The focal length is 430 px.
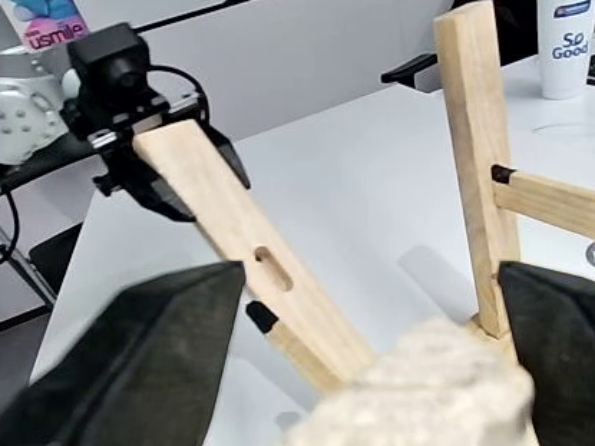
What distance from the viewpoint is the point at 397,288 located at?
1.368 ft

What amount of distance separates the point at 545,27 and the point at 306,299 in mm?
658

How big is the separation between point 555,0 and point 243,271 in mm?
749

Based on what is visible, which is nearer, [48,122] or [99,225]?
[48,122]

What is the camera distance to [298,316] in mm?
261

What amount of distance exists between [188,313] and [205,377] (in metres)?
0.014

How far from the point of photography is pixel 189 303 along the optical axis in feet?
0.255

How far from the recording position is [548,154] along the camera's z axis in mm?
555

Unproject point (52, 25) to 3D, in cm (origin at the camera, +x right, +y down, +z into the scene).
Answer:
(-76.7, -62.2, 157.0)

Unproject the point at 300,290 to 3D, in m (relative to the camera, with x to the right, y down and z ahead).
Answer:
(0.002, 0.042, 0.268)

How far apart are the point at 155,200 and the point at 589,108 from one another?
667 mm

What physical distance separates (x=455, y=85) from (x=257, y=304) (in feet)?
0.553

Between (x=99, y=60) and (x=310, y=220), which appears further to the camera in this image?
(x=310, y=220)

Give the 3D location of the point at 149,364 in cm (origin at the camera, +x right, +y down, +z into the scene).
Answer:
(-2.1, 2.1, 6.5)

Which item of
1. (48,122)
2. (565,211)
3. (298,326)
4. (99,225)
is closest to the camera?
(565,211)

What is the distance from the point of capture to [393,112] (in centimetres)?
85.9

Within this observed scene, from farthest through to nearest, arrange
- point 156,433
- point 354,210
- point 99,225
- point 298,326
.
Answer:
point 99,225 > point 354,210 > point 298,326 > point 156,433

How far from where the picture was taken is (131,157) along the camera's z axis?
292mm

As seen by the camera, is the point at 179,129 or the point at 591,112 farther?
the point at 591,112

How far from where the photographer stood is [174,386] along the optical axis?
71 mm

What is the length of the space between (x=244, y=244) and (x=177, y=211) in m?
0.048

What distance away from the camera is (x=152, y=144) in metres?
0.274

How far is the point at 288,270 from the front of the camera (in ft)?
0.877
